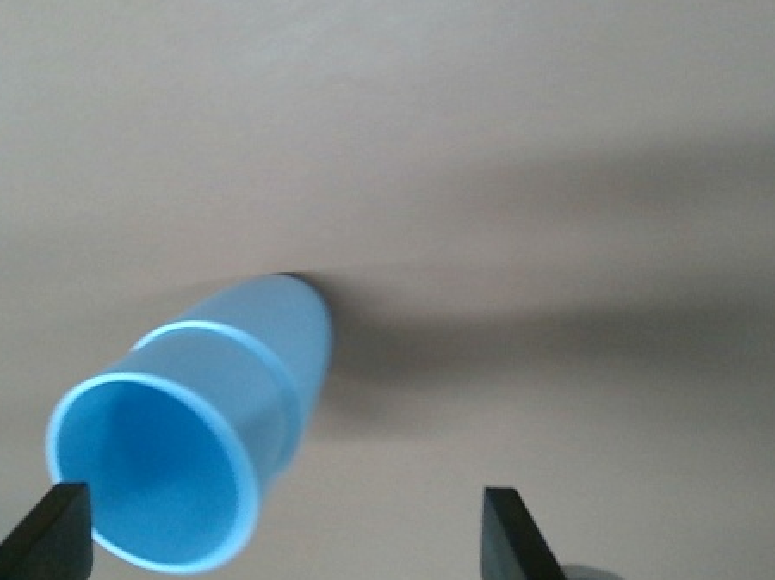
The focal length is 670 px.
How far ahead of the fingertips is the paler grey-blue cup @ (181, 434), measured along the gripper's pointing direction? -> 4.5 inches
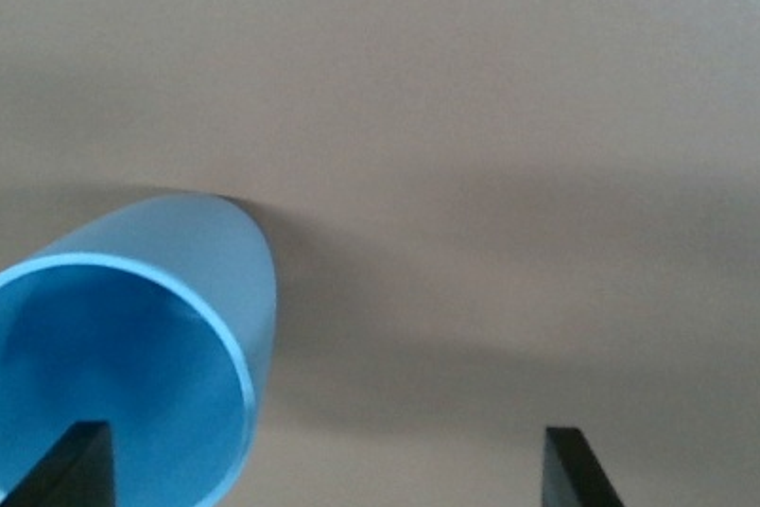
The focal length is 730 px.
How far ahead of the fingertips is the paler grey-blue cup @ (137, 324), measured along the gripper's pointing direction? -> 4.0 inches
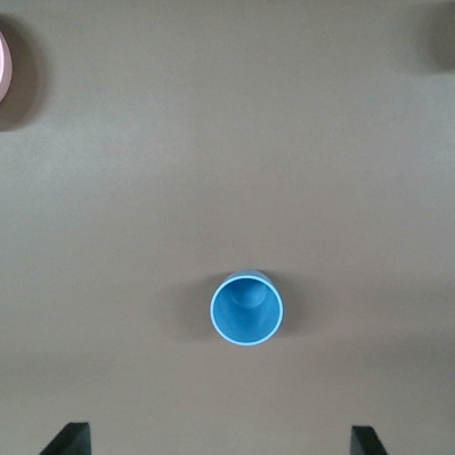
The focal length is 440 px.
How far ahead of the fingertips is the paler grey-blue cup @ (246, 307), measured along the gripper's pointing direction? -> 16.4 inches
